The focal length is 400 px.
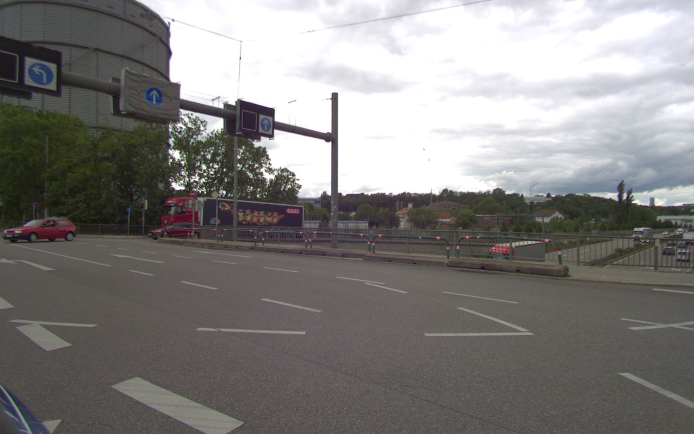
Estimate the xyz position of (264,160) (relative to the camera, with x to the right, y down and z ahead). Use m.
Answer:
(-10.62, -7.09, 50.18)

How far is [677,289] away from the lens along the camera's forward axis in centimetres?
973

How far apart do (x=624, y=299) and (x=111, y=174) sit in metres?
44.9

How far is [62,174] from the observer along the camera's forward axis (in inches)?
1585

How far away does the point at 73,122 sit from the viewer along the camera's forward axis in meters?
48.8

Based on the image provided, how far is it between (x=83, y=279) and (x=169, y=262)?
4.94 metres

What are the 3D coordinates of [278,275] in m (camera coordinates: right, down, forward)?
(-2.00, 1.65, 11.40)

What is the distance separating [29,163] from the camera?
1600 inches

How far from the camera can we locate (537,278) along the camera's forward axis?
11.1 meters

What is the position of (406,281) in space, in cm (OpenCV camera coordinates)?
(159, 167, 1076)

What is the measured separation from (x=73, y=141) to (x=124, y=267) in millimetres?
40974

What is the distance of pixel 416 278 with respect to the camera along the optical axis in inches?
443

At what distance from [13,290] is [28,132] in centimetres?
4618

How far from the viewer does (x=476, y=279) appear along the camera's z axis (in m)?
11.3

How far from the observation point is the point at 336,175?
2034cm

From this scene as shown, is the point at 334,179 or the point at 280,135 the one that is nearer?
the point at 280,135

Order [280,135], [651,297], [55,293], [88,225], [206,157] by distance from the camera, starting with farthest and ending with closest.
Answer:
[206,157]
[88,225]
[280,135]
[651,297]
[55,293]

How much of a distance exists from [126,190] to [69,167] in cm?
588

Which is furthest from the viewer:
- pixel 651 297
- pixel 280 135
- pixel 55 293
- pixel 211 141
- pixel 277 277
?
pixel 211 141

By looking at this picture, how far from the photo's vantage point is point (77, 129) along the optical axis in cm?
4959

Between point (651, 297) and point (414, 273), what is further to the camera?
point (414, 273)

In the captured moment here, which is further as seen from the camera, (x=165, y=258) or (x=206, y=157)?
(x=206, y=157)

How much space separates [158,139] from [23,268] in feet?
114
